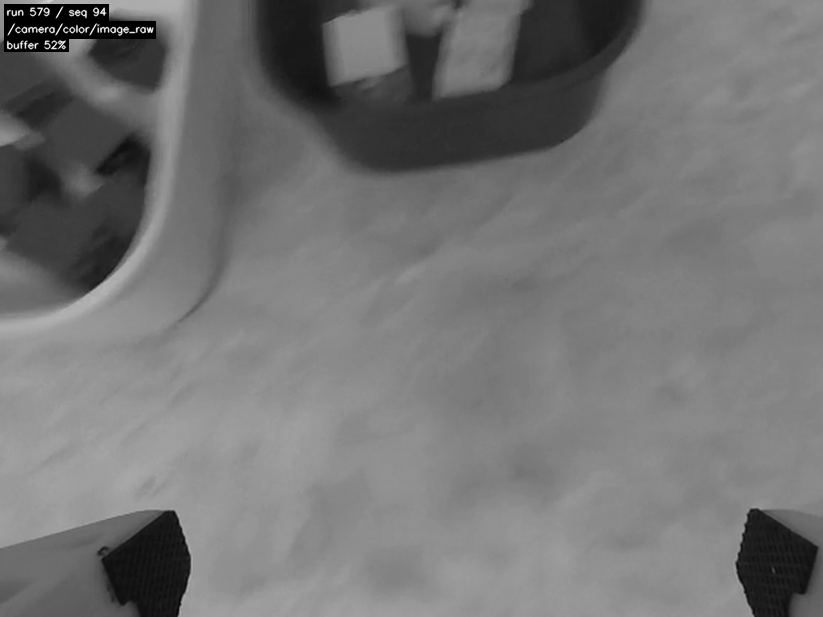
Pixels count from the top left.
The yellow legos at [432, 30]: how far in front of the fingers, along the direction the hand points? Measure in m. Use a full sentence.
The fingertips would come level with the yellow legos at [432, 30] after a forward move of 0.272 meters.

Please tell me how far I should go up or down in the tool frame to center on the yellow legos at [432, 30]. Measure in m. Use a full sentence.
In the tool frame, the up-or-down offset from the tool line to the yellow legos at [432, 30] is 0.079 meters up.

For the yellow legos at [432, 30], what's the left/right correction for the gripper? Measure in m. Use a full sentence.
The sideways correction needed to align the end effector with the yellow legos at [432, 30] is 0.015 meters left.

